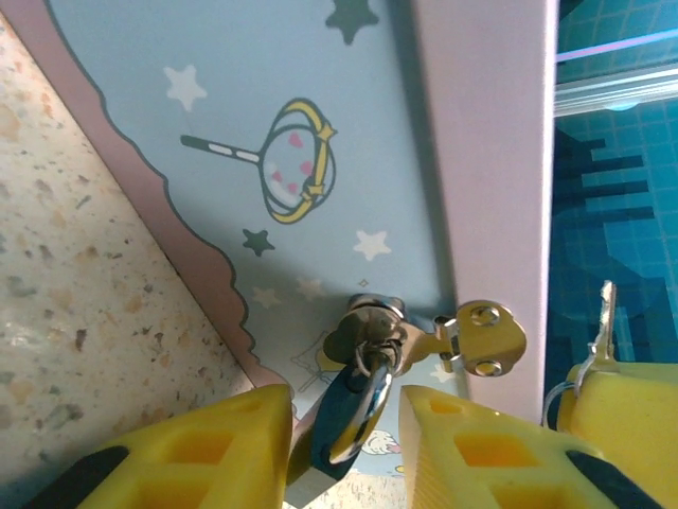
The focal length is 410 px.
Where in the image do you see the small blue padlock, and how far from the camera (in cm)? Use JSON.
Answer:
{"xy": [339, 422], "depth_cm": 7.8}

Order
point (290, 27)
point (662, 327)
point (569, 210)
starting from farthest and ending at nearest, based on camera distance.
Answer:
point (569, 210) > point (662, 327) > point (290, 27)

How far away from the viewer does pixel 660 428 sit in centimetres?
8.2

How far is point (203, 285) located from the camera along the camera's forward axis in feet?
0.298

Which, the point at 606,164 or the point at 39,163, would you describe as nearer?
the point at 39,163

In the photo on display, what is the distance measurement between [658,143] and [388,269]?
29.71 inches

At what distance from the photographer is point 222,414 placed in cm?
7.5

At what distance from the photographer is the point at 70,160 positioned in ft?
0.226

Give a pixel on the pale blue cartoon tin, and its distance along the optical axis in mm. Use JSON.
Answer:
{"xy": [318, 95], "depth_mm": 57}

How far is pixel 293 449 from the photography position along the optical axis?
0.274 feet

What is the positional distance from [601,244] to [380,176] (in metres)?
0.673

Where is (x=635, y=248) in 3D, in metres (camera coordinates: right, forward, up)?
(0.432, 0.596, 0.008)

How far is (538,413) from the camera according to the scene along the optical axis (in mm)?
91

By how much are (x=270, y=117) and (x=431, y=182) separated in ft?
0.084

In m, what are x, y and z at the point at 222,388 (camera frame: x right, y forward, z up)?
(-0.029, 0.103, -0.034)

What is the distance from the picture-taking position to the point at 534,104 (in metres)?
0.049

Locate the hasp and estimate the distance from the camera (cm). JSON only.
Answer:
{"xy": [482, 337], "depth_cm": 7.7}

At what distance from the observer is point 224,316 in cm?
9.7

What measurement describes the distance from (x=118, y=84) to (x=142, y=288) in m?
0.038

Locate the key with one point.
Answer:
[604, 314]

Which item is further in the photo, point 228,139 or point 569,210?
point 569,210
